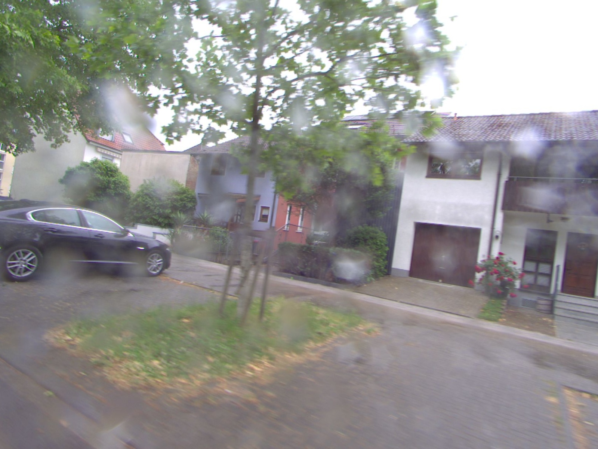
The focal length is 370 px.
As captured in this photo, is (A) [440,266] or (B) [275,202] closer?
(A) [440,266]

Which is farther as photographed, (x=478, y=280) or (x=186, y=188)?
(x=186, y=188)

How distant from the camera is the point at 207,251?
17420mm

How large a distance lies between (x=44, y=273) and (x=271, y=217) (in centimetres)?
1403

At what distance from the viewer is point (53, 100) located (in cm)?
1311

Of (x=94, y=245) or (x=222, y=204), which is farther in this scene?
(x=222, y=204)

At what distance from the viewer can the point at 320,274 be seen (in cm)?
1208

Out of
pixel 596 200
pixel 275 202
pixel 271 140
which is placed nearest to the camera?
pixel 271 140

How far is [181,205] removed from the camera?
23666 mm

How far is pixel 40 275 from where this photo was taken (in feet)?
25.0

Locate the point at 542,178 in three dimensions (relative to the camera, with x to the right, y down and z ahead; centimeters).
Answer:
(816, -147, 1218)

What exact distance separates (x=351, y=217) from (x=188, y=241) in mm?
8647

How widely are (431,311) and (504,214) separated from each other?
584cm

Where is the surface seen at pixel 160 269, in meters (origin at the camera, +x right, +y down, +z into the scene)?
(-3.52, 1.11, 9.46)

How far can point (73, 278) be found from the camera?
7873 mm

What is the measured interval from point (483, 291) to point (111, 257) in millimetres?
11653

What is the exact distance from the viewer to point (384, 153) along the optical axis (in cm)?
554

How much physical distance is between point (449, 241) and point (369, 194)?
154 inches

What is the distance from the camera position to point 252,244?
5.47 meters

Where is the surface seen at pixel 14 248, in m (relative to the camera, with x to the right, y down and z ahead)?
(-4.97, 0.40, 6.58)

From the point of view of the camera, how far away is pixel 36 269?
693 centimetres

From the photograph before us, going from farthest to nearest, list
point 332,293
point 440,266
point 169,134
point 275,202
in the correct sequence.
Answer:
point 275,202, point 440,266, point 332,293, point 169,134

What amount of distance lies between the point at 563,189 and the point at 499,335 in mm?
6878
